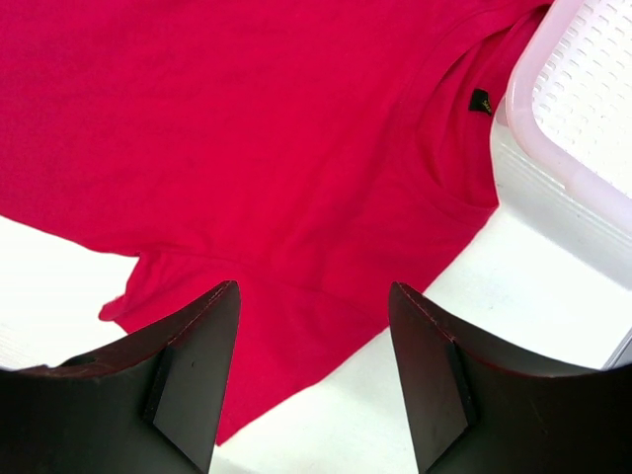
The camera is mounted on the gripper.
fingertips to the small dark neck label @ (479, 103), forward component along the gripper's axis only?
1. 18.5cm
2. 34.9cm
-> 1
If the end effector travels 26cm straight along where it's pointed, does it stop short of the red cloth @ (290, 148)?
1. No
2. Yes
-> 1
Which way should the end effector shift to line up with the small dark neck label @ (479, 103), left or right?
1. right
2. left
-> 1
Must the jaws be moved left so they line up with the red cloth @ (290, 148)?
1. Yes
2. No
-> 1
